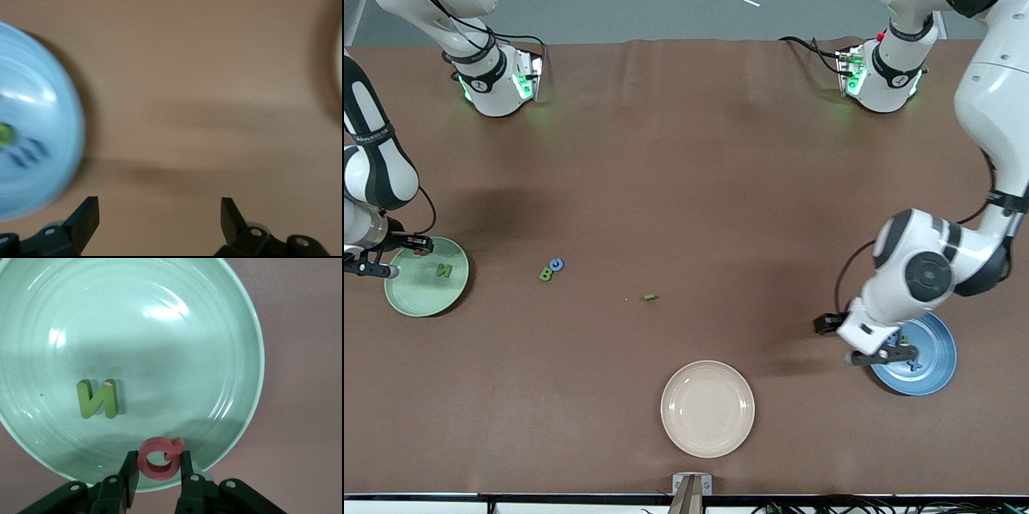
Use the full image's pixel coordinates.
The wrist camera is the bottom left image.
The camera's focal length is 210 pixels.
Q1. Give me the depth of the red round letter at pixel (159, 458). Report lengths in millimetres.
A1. Its depth is about 179 millimetres.

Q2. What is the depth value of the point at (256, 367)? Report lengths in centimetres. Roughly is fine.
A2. It's 14 centimetres away.

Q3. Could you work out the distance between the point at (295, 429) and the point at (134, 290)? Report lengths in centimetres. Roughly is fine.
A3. 18 centimetres

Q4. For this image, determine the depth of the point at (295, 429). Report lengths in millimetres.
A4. Looks like 183 millimetres.

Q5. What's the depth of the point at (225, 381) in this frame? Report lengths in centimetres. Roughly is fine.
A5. Estimated at 16 centimetres.

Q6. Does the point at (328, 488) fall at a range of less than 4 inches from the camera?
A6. no

